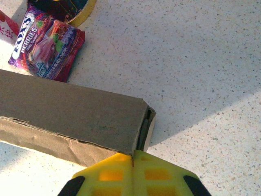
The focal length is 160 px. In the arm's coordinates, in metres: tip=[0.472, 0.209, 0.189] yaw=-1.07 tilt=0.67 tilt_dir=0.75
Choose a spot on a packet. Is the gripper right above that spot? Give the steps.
Packet: pixel (47, 43)
Where the gripper would land: (153, 140)
Gap right in the image ≈ -0.182 m
Gap up in the image ≈ 0.173 m
Image right, in the arm's axes = (cos(yaw), sin(yaw)) = (cos(-1.07), sin(-1.07)) = (0.480, -0.877)
Image up, in the arm's axes = (-sin(yaw), cos(yaw)) = (0.877, 0.480)
Move = gap right × image right + gap up × image up = -0.182 × (0.480, -0.877) + 0.173 × (0.877, 0.480) = (0.064, 0.243) m
Goal = tip + move = (0.472, 0.209) + (0.064, 0.243) = (0.536, 0.452) m
Distance to move = √(0.064² + 0.243²) = 0.251 m
Lined up (within 0.02 m)? 0.251 ≥ 0.02, so no
